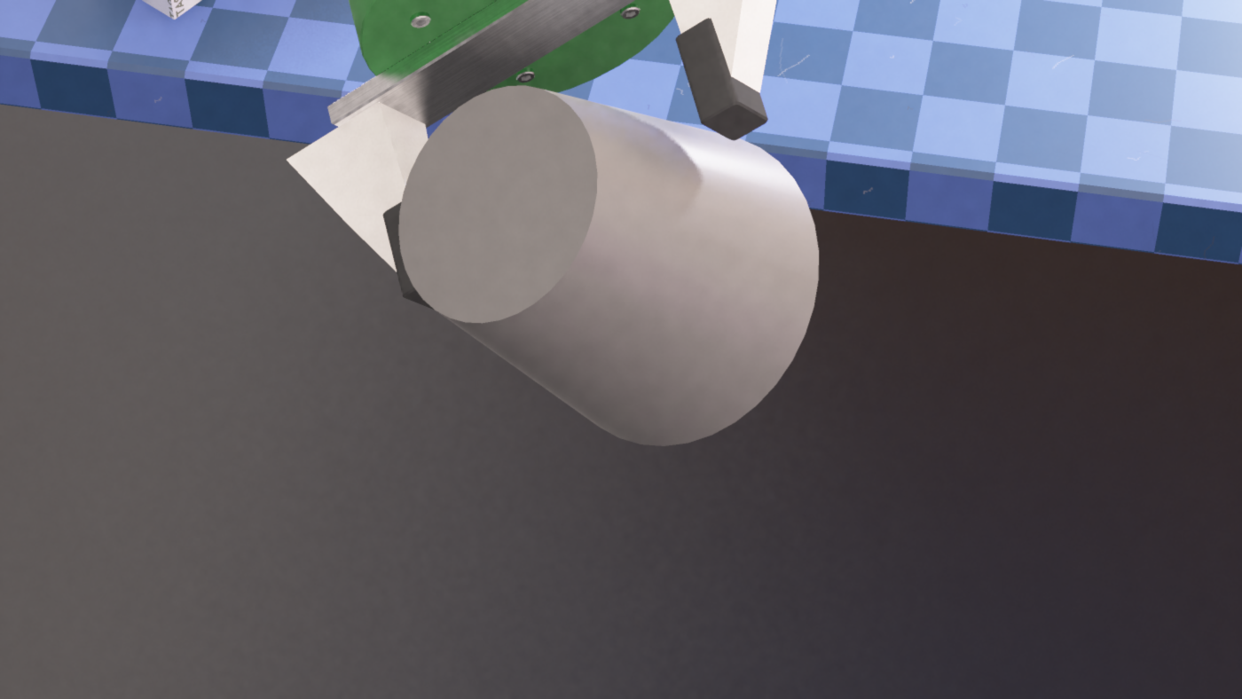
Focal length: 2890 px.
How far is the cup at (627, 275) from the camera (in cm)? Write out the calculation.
Real size ≈ 10.2 cm
Edge pixels: (399, 218), (808, 321)
Size in the image = √((808 - 399)² + (321 - 218)²) = 422 px
Depth = focal length · real size / size in the image = 2890 · 10.2 / 422 = 69.9 cm
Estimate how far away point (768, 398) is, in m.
2.125
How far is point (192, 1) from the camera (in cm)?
109.0
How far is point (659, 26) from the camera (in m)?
0.739
